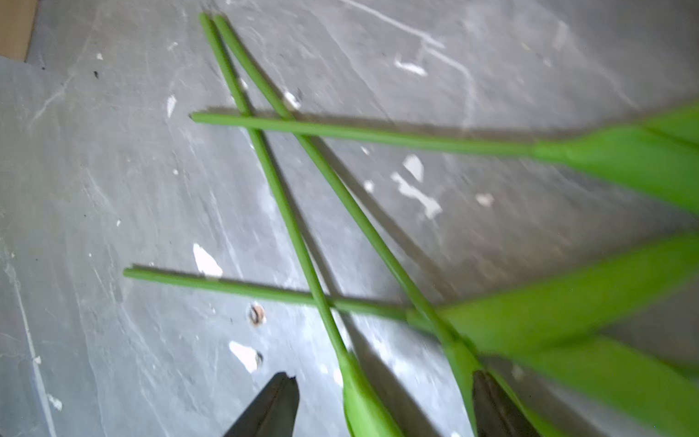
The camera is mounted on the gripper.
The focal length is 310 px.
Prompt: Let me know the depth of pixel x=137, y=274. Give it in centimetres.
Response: 18.2 centimetres

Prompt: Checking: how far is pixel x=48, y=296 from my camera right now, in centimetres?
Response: 21.4 centimetres

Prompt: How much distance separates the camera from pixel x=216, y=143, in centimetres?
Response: 16.4 centimetres

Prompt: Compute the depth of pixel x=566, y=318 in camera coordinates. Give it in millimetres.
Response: 101 millimetres

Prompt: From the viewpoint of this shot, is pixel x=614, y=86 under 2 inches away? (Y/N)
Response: N

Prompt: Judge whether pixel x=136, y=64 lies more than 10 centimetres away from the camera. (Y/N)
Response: Y

